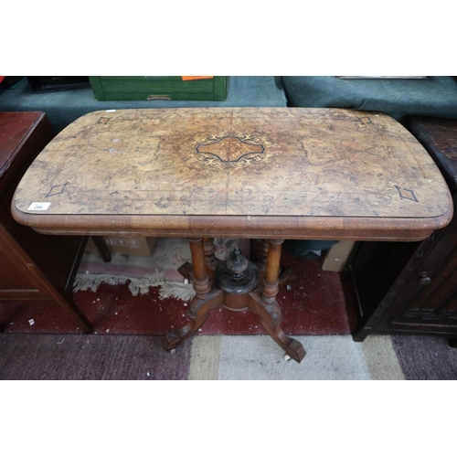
Taking the antique wooden table and the green plastic crate at their real sizes, the bigger is the antique wooden table.
From the camera's viewpoint, the farther of the antique wooden table and the carved table foot @ (274, 325) is the carved table foot.
